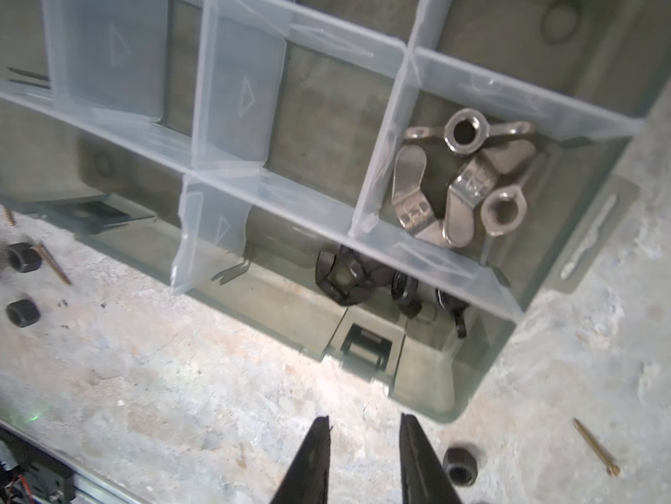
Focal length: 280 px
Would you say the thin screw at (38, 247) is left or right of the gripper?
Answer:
Left.
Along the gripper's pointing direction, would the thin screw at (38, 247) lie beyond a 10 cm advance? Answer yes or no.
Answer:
Yes.
